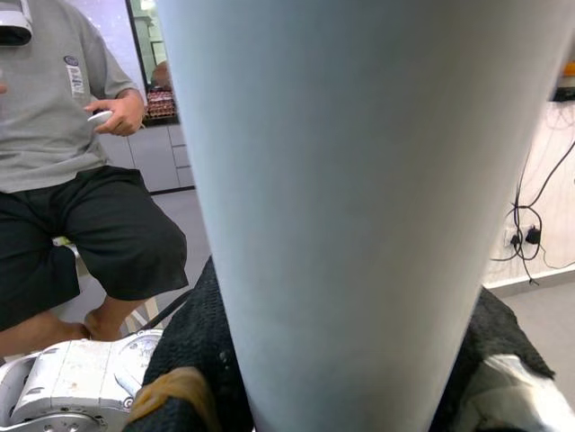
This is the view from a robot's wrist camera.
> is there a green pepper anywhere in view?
No, no green pepper in view.
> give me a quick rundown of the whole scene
A big smooth pale grey-blue surface fills the middle of the frame, held between dark textured gripper fingers at the bottom. On the left someone in a grey shirt and black shorts is sitting with a white object in hand, with grey cabinets behind. On the right there's a pale wall with black cables, and the floor is light grey.
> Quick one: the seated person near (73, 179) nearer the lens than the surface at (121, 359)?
no
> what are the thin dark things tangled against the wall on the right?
They're black cables hanging along the wall.
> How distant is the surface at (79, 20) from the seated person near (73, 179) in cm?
41 centimeters
